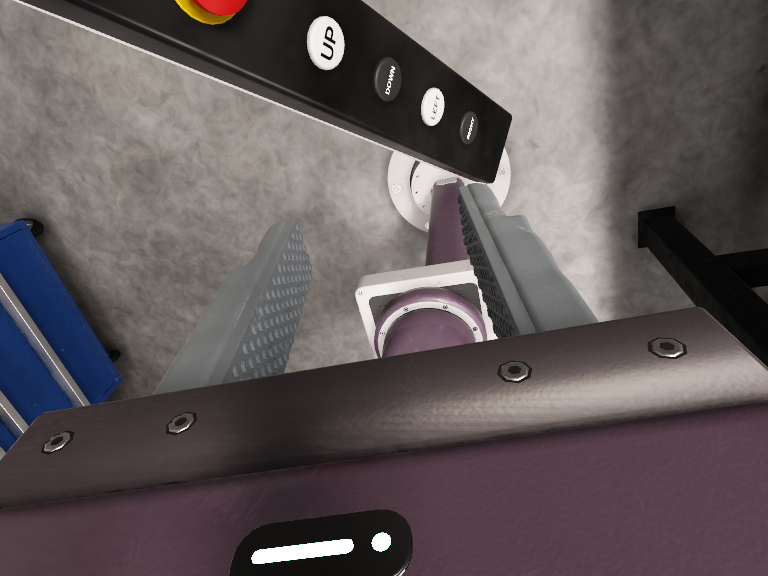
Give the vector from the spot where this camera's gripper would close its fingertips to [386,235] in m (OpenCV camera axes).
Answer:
(0.009, -0.151, 1.397)

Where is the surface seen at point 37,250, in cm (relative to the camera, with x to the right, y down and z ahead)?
(-115.0, -12.4, 160.0)

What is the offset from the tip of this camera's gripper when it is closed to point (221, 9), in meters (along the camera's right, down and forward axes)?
(-0.067, -0.095, 0.017)

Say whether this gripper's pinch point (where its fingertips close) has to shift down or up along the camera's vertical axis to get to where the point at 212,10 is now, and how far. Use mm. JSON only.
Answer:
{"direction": "up", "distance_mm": 94}

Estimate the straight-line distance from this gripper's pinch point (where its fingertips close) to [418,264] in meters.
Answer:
1.443

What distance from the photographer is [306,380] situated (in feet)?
0.251

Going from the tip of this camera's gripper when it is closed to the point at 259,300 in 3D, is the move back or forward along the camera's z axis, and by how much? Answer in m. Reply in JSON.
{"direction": "back", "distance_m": 0.055}

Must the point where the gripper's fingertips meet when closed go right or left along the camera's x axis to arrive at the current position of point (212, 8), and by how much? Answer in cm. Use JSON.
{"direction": "left", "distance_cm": 7.0}

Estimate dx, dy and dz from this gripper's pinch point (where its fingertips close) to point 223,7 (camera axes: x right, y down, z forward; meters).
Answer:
(-0.066, -0.096, 0.017)

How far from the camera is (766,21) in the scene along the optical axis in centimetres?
117.9

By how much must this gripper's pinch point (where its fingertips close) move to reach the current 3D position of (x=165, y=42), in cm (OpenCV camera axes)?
(-9.0, -8.1, 1.7)

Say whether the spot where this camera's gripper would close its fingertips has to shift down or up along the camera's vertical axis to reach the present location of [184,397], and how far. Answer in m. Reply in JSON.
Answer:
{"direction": "down", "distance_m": 0.039}

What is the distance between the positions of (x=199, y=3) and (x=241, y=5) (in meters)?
0.019

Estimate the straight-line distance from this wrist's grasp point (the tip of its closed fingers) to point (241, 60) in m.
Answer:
0.116

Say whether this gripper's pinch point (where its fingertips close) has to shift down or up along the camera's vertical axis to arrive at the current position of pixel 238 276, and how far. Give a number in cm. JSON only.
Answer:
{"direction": "down", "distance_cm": 1.8}

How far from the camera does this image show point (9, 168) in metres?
1.620

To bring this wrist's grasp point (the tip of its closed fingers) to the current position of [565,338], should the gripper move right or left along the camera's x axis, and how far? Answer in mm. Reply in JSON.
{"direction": "right", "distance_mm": 28}

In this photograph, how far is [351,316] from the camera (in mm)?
1759
